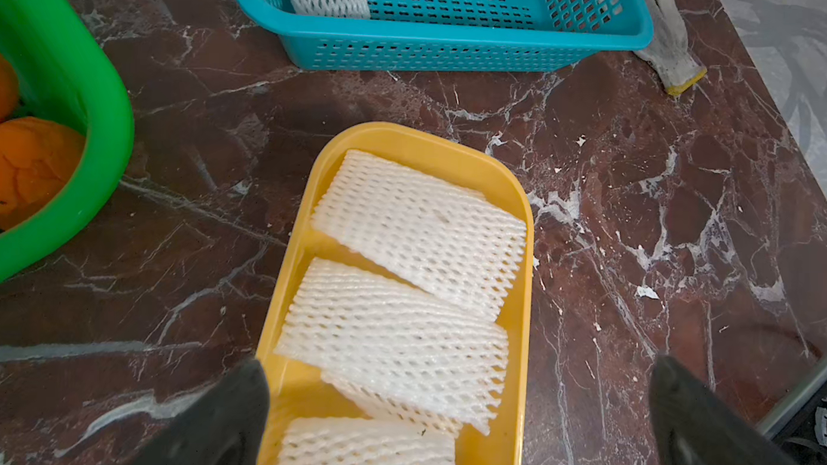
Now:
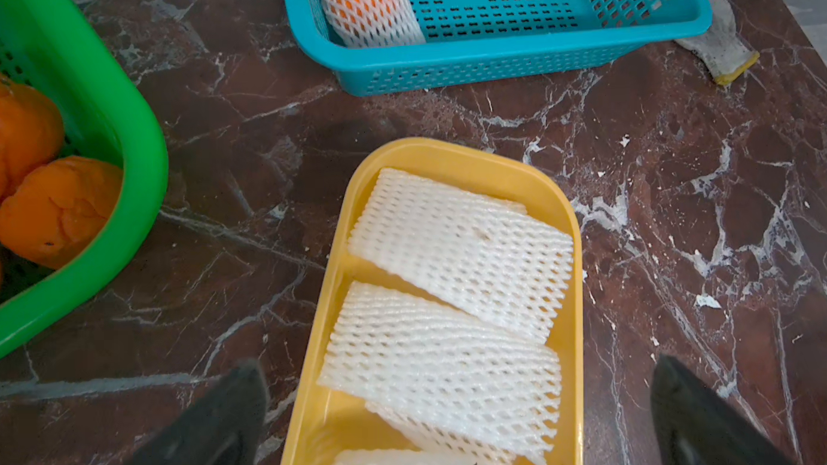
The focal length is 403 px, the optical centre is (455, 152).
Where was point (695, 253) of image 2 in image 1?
[639, 247]
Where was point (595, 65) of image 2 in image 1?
[556, 66]
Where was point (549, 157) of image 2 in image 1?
[510, 151]
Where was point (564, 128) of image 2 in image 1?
[525, 125]
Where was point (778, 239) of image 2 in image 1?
[713, 239]
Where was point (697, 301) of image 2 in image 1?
[637, 291]
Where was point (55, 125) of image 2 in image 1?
[10, 85]
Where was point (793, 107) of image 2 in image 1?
[734, 120]
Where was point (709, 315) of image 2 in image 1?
[647, 305]
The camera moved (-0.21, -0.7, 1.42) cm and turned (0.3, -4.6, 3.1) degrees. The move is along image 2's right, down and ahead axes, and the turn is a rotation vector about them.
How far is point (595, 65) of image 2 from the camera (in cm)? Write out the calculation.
Same point in image 1: (556, 66)
Lens distortion: small
With the camera's turn undone = (556, 66) rotated by (-0.3, 4.6, -3.1) degrees = (586, 60)
Disparity in x = 586 - 595 = -9 px, too small to triangulate
Depth ~ 42.6 cm
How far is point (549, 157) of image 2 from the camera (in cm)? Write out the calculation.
Same point in image 1: (510, 151)
Lens distortion: small
With the camera's turn undone = (510, 151) rotated by (-0.3, 4.6, -3.1) degrees = (543, 149)
Disparity in y = 149 - 157 = -8 px, too small to triangulate
Depth ~ 37.9 cm
